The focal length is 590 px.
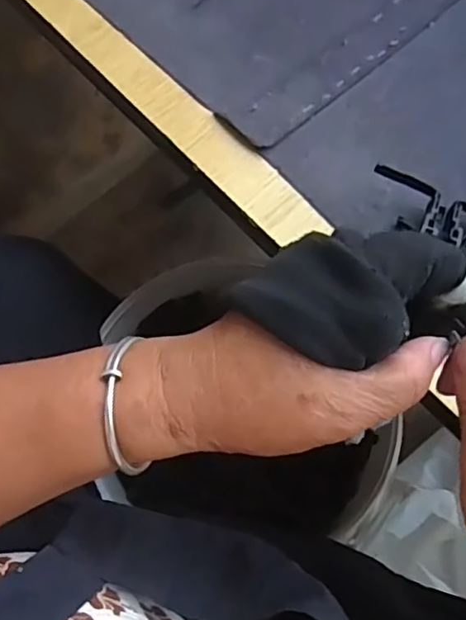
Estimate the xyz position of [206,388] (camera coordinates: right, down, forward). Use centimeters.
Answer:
(-1.0, 3.0, 22.2)

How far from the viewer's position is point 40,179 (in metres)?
0.788

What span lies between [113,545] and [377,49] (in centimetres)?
33.3

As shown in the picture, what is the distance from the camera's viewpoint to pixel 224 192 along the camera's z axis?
1.167ft

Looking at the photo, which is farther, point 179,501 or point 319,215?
point 179,501

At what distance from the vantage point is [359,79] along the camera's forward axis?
1.253 ft

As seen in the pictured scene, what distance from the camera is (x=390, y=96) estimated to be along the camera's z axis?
0.379 metres

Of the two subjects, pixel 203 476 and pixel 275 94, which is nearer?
pixel 275 94

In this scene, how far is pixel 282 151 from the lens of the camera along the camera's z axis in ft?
1.183

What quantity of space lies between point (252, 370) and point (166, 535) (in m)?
0.140

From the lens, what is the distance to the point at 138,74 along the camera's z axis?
1.272 ft

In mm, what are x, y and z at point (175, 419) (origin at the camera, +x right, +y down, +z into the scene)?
(-23, 43, 226)

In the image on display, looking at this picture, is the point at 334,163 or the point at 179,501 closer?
the point at 334,163

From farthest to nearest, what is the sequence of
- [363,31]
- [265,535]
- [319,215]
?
[265,535]
[363,31]
[319,215]

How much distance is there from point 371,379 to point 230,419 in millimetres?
55

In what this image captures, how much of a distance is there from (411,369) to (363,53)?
244 millimetres

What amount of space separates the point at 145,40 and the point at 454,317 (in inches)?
10.97

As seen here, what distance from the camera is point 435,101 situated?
1.240ft

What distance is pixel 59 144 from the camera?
774 millimetres

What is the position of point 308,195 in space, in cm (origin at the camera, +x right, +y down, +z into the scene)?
(4.3, -6.5, 35.2)

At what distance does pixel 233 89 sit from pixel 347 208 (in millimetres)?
107

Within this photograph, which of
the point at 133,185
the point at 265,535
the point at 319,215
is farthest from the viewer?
the point at 133,185

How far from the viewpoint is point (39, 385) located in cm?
24.7
